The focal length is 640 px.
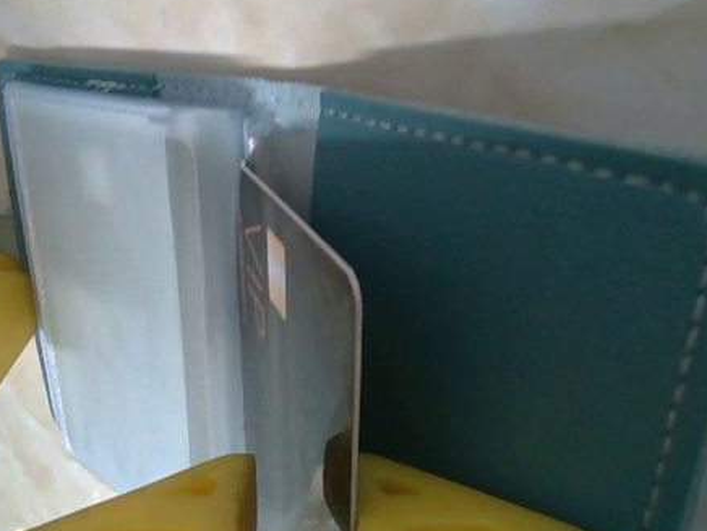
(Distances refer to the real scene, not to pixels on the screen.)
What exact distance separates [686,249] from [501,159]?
0.92 inches

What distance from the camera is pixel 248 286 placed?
112 millimetres

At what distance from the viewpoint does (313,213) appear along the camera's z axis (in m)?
0.103

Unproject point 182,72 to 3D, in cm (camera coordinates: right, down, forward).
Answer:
(-3.2, -3.6, 11.6)

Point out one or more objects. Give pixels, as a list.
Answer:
- credit card (304, 335)

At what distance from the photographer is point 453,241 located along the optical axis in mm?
89

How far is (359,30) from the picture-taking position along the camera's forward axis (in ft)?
0.308

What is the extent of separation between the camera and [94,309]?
0.135 meters

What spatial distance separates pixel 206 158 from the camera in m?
0.105

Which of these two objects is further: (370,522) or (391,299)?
(391,299)

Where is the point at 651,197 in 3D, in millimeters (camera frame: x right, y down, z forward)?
(33, -8, 74)

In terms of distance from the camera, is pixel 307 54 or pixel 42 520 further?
pixel 42 520

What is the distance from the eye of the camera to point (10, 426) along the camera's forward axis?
0.696 ft

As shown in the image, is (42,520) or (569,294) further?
(42,520)

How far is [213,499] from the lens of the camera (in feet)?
0.246

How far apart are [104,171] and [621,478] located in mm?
99
